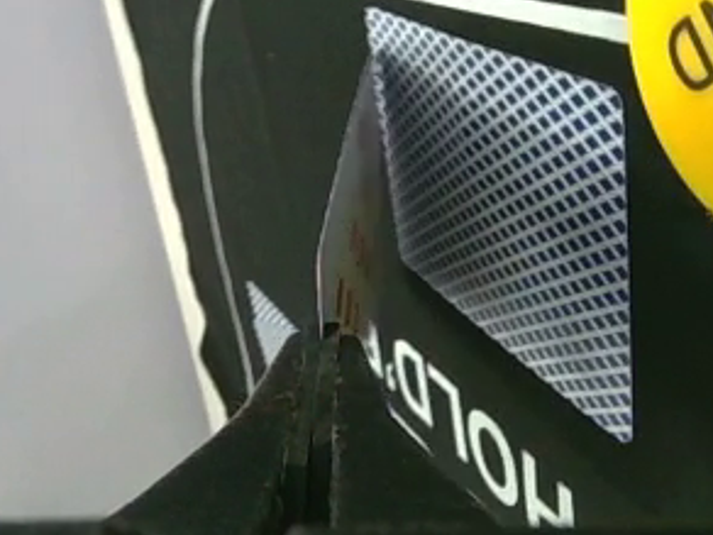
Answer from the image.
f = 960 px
In this image, the depth of point (445,458) is roughly 10 in.
Measured from the camera, point (521,108) is 6 in away.
Point (223,69) is at a depth of 13 in.
Measured from the camera, point (482,255) is 8 in away.
Depth comparison of point (30,62) and point (709,91): the farther is point (30,62).
Point (45,255) appears at a camera distance of 26 in.
Measured in 3D, the distance from point (45,255) to point (482,255) is 20 in.
The real-world distance between point (30,62) and point (709,91) is approximately 22 in.
